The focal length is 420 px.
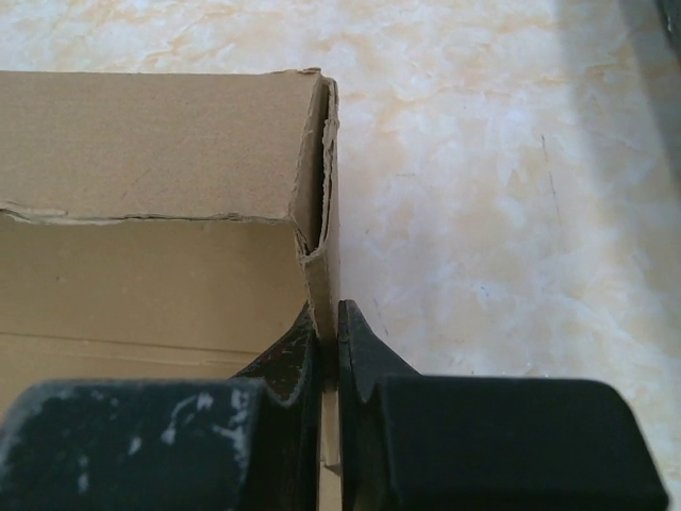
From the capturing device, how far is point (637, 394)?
22.6 cm

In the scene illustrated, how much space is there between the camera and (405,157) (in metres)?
0.291

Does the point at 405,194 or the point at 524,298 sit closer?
the point at 524,298

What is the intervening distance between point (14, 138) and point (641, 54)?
370 mm

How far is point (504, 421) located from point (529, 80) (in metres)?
0.326

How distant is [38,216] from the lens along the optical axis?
0.084 m

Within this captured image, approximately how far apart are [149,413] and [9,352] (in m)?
0.319

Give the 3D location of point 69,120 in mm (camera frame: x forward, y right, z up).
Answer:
(106, -70, 35)

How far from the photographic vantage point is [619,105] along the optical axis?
283 mm

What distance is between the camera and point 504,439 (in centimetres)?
3.1

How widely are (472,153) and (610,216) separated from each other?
9.5 cm

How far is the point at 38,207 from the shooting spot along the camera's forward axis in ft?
0.280

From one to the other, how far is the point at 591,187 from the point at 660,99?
0.279 ft

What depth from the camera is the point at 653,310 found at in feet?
0.783

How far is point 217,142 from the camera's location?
9.7cm

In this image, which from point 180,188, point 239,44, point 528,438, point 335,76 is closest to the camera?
point 528,438

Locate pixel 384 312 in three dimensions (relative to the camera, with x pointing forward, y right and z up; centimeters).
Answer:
(25.8, 2.7, -3.3)

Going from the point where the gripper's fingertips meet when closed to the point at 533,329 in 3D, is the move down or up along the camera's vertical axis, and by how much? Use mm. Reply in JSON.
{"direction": "down", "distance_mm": 21}

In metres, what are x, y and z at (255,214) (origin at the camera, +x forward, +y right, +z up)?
(0.081, -0.016, 0.009)

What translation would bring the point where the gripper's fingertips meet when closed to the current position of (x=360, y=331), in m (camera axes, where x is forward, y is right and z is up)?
(-0.038, 0.009, 0.001)

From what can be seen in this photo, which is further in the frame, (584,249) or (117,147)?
(584,249)

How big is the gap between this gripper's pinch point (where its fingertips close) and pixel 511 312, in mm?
146

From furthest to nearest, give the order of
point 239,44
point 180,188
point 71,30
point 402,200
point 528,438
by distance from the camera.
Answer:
point 71,30 → point 239,44 → point 402,200 → point 180,188 → point 528,438

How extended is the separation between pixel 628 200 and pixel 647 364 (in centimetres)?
10.1

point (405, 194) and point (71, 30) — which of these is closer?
point (405, 194)

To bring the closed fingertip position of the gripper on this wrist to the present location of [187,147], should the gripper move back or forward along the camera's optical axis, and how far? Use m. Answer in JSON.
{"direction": "back", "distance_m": 0.053}

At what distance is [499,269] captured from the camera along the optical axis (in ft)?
0.846
